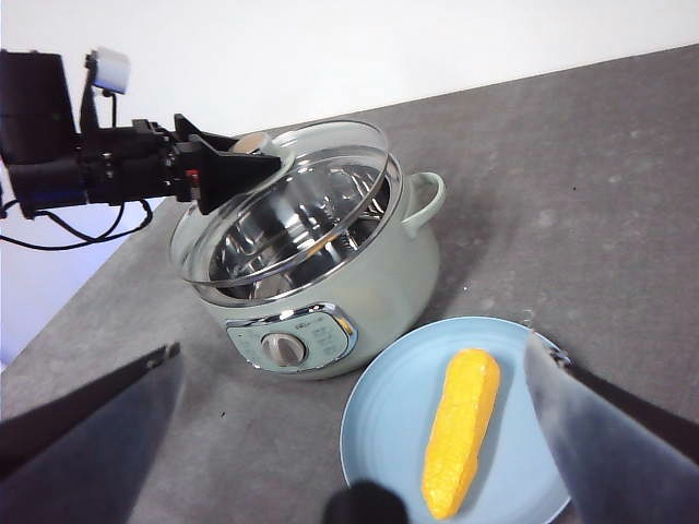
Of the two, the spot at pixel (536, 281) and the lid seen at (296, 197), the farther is the lid seen at (296, 197).
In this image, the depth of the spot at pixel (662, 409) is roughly 97 millimetres.
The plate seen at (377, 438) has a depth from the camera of 427 millimetres.
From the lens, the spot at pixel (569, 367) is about 116 millimetres away.
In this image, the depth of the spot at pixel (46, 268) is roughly 1368 millimetres.
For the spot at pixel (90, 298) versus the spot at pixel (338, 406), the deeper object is the spot at pixel (90, 298).
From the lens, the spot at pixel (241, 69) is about 972 millimetres away.
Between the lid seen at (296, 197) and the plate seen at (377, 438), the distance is 284 millimetres.
